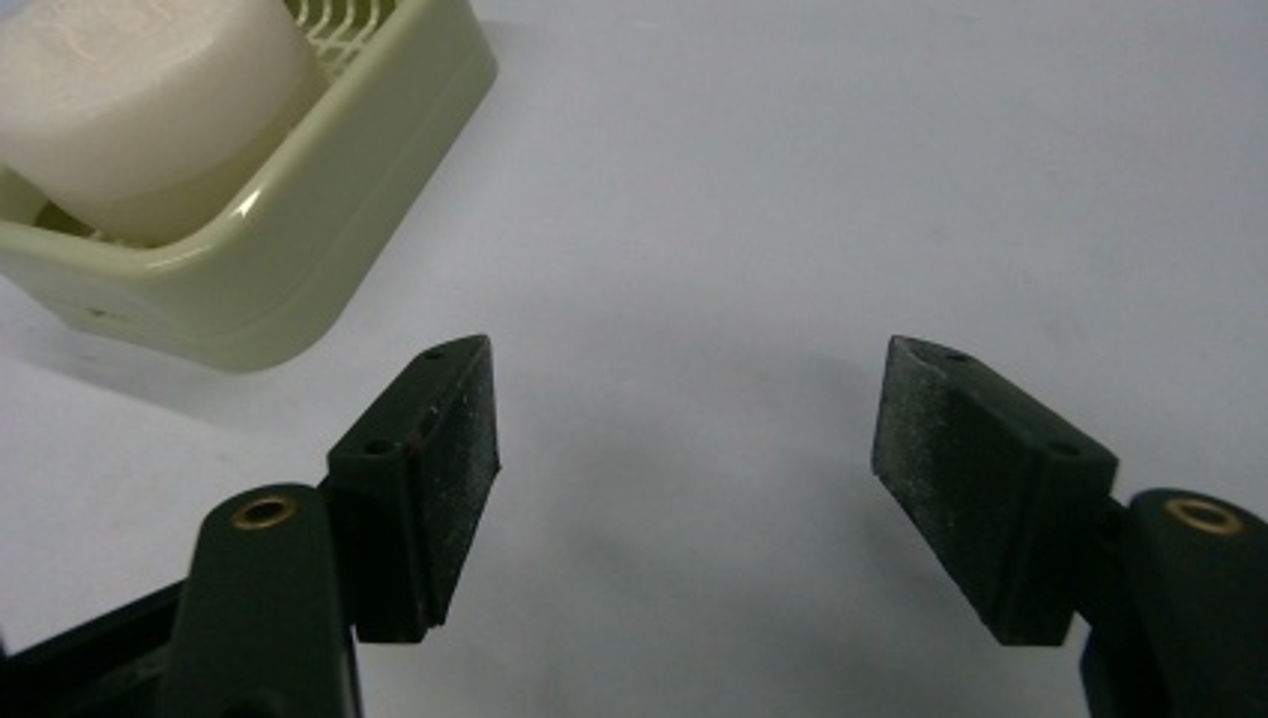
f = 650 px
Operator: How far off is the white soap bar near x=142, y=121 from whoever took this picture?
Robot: 12.2 cm.
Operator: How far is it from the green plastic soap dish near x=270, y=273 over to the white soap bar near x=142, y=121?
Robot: 3.5 cm.
